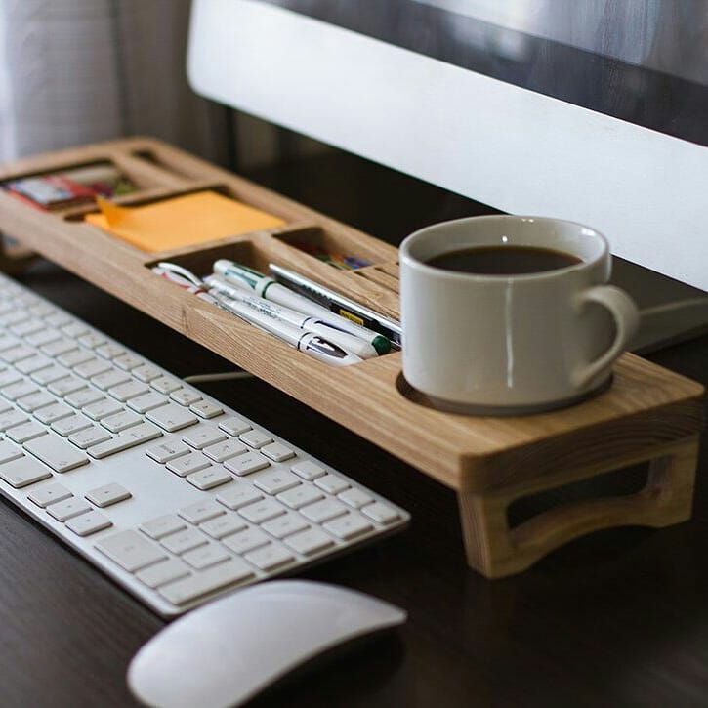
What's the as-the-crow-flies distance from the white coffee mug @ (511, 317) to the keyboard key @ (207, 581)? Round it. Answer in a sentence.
Taking depth into account, the white coffee mug @ (511, 317) and the keyboard key @ (207, 581) are 16 cm apart.
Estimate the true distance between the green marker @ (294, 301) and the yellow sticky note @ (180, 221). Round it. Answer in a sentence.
The Euclidean distance from the green marker @ (294, 301) to the yellow sticky note @ (180, 221) measures 15 cm.
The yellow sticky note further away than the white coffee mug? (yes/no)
Yes.
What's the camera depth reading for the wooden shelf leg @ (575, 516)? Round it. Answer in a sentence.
In camera coordinates, the wooden shelf leg @ (575, 516) has a depth of 76 cm.
